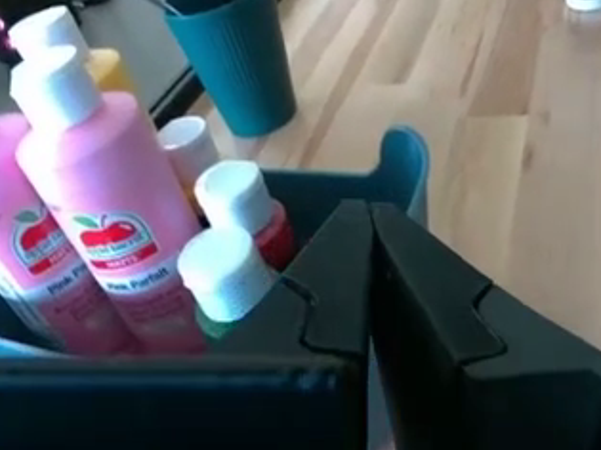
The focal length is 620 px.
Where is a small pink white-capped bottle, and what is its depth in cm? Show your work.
Position in the image: (94, 164)
Edge pixels: (68, 235), (170, 166)
Apparent size = √((170 − 68)² + (235 − 166)²) = 123 px
True size ≈ 4.5 cm
Distance from the camera = focal length × true size ÷ apparent size = 620 × 4.5 ÷ 123 = 22.7 cm
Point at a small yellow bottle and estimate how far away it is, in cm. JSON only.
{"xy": [48, 31], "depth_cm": 26.2}
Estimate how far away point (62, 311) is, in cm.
26.6
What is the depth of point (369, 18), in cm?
57.8
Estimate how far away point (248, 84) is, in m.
0.432
